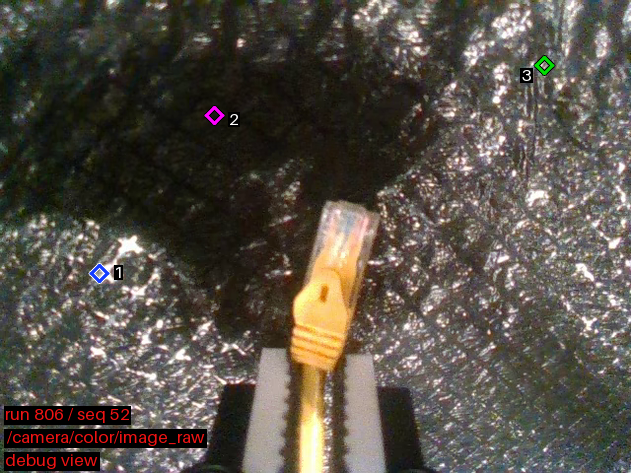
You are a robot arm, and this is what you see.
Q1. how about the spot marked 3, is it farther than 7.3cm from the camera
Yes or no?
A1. yes

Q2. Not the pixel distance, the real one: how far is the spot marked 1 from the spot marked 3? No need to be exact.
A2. 11cm

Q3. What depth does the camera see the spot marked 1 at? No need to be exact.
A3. 13cm

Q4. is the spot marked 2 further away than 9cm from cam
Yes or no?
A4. yes

